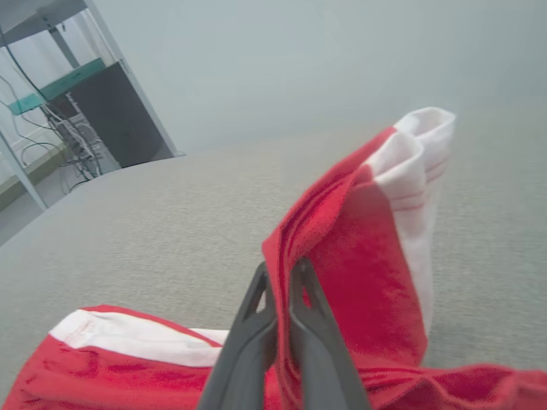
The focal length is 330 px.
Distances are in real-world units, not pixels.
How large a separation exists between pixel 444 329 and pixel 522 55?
614 millimetres

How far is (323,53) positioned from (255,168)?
40.6cm

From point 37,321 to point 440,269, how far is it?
35.5 cm

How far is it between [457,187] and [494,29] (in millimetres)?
477

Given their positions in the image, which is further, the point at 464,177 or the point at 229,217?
the point at 229,217

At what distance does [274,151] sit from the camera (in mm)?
439

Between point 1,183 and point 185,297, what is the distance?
268.9 cm

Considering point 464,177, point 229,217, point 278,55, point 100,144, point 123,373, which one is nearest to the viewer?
point 123,373

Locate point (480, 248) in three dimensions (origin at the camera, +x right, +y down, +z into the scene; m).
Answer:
(0.130, 0.027, 0.204)

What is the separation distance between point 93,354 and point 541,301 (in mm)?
242

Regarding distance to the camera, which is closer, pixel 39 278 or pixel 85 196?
pixel 39 278

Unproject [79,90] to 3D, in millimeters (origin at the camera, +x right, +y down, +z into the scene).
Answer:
(-859, -504, 1531)

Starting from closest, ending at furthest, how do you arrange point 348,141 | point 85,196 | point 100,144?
point 348,141 < point 85,196 < point 100,144

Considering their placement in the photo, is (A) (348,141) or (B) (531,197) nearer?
(B) (531,197)

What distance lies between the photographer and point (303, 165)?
0.375 meters

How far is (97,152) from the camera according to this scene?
5.349 feet

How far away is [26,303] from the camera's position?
34.3 centimetres

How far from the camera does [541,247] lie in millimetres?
190

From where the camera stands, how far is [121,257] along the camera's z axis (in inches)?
13.55

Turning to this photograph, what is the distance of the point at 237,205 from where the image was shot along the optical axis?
1.141ft

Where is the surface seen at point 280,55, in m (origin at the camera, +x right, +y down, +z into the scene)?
(0.015, -0.312, 0.734)

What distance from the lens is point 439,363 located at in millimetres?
159

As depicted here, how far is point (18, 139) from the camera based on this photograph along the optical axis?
204.6 centimetres
